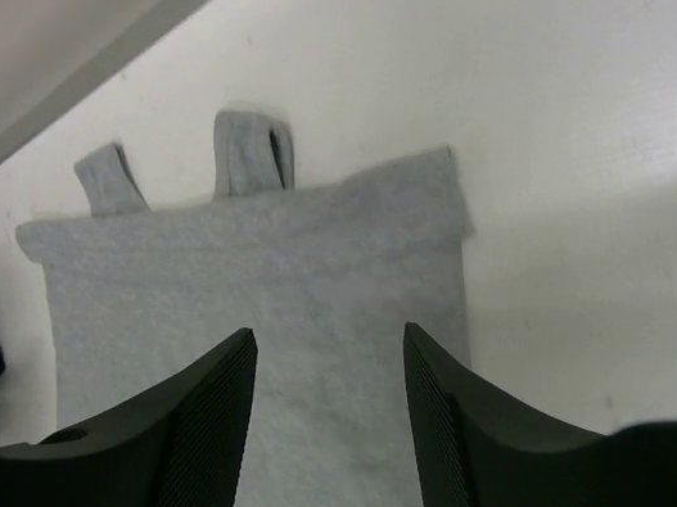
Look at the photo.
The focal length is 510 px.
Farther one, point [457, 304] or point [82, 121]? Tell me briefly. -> Point [82, 121] is farther.
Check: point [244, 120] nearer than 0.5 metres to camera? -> Yes.
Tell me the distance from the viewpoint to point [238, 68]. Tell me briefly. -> It's about 0.282 metres away.
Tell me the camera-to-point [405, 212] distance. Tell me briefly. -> Close to 0.231 metres.
